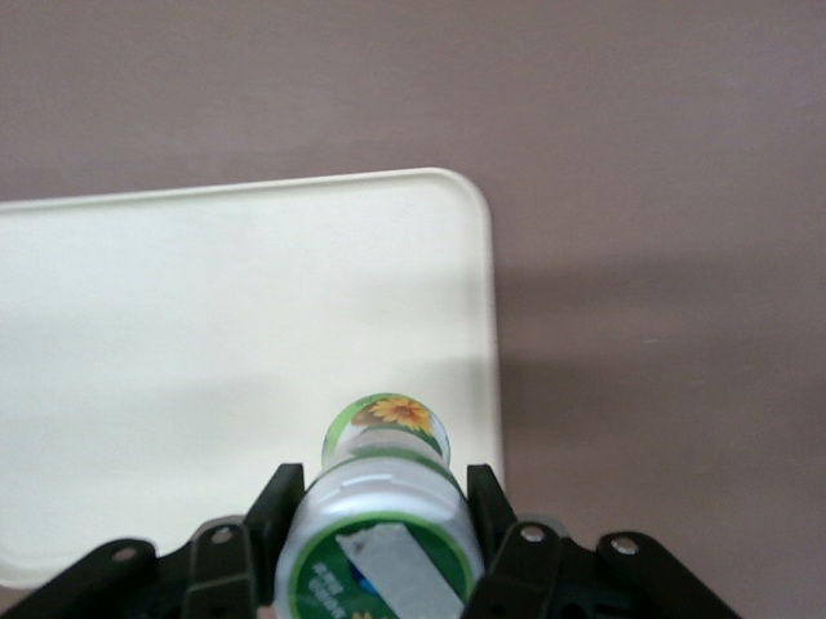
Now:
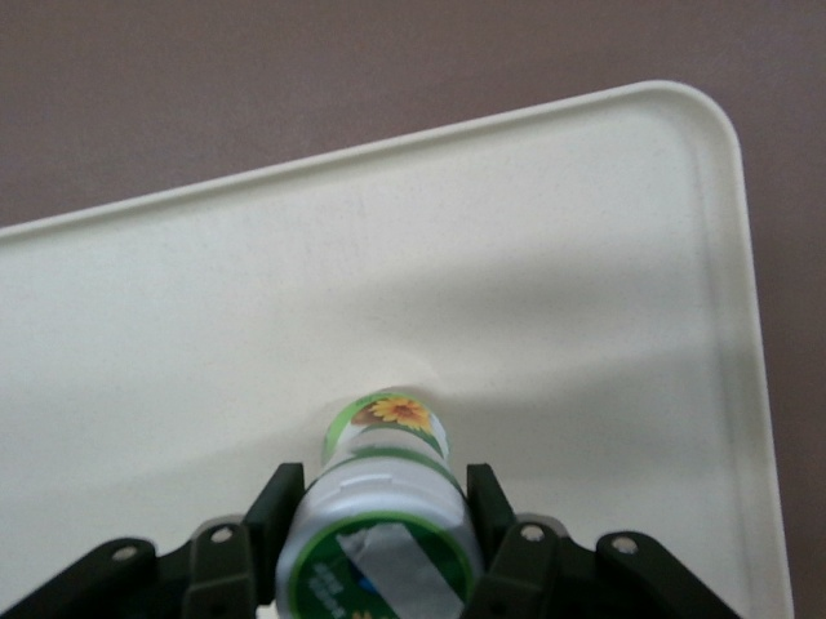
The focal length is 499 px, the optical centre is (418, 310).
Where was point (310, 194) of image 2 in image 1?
[216, 208]
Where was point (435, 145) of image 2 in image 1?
[299, 187]
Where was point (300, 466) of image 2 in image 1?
on the gripper
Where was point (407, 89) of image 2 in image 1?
[284, 149]
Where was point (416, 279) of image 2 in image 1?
[279, 271]
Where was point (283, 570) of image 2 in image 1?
moved
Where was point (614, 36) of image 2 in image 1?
[421, 133]
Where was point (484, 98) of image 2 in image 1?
[333, 161]
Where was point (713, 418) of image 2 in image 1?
[465, 386]
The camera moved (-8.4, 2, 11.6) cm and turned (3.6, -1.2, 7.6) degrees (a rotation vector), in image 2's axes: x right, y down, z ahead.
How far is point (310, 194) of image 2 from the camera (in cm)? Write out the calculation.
Same point in image 1: (216, 208)
Lens distortion: small
Corrected for the turn = (216, 208) rotated by (-3.6, 1.2, -7.6) degrees = (220, 267)
Disparity in x = 220 - 310 = -90 px
Pixels from centre = 220 - 418 = -198 px
Depth = (focal length * move right - pixels from centre * move ahead) / disparity = (499 * (-8.4) - (-198) * 11.6) / (-90) = (-4191.6 - (-2296.8)) / (-90) = -1894.8 / (-90) = 21.1 cm
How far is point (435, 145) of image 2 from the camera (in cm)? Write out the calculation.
Same point in image 1: (299, 187)
Lens distortion: small
Corrected for the turn = (299, 187) rotated by (-3.6, 1.2, -7.6) degrees = (298, 236)
Disparity in x = 298 - 435 = -137 px
Pixels from centre = 298 - 418 = -120 px
Depth = (focal length * move right - pixels from centre * move ahead) / disparity = (499 * (-8.4) - (-120) * 11.6) / (-137) = (-4191.6 - (-1392)) / (-137) = -2799.6 / (-137) = 20.4 cm
